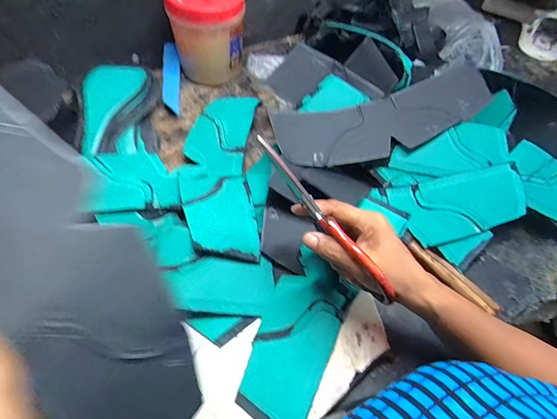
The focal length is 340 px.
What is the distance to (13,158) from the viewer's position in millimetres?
184

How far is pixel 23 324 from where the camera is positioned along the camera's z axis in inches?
6.45

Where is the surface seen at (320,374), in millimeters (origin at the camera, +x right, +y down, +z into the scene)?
(44, 171, 351)

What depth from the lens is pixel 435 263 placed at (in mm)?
428

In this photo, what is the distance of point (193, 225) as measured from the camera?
1.236 ft

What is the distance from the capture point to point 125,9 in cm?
55.1

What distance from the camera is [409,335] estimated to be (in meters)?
0.397

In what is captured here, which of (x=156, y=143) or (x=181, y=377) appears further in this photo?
(x=156, y=143)

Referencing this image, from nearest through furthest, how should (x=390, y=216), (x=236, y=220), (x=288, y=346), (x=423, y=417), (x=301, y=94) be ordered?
(x=423, y=417), (x=288, y=346), (x=236, y=220), (x=390, y=216), (x=301, y=94)

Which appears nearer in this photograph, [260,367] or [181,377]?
[181,377]

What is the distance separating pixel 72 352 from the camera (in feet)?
0.584

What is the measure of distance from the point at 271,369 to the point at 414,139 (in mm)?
344

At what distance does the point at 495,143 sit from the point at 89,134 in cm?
56.2

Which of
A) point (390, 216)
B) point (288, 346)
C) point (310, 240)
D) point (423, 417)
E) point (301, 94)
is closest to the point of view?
point (423, 417)

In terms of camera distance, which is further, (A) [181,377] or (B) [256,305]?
(B) [256,305]

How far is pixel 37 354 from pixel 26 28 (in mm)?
561

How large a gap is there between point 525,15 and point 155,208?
909 millimetres

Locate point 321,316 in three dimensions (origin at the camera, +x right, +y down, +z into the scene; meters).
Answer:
(0.048, 0.119, 0.378)

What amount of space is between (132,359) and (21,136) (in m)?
0.141

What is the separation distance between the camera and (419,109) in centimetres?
48.0

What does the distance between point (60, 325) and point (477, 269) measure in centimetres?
46.7

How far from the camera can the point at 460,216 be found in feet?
1.443

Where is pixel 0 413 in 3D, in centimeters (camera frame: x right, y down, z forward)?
(-11.4, 8.3, 13.9)
